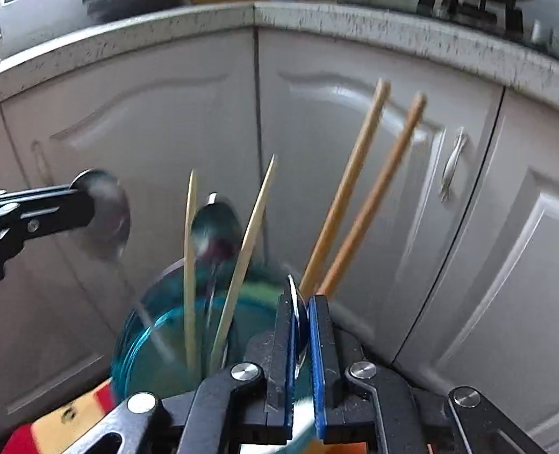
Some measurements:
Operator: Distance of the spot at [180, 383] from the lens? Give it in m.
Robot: 0.192
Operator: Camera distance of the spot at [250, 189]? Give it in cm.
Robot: 77.4
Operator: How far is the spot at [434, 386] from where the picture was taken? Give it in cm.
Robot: 62.3
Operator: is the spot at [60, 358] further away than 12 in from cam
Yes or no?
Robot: yes
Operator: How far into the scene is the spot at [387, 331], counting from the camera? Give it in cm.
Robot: 68.0
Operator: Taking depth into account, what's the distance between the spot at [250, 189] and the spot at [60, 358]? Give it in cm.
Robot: 60.8
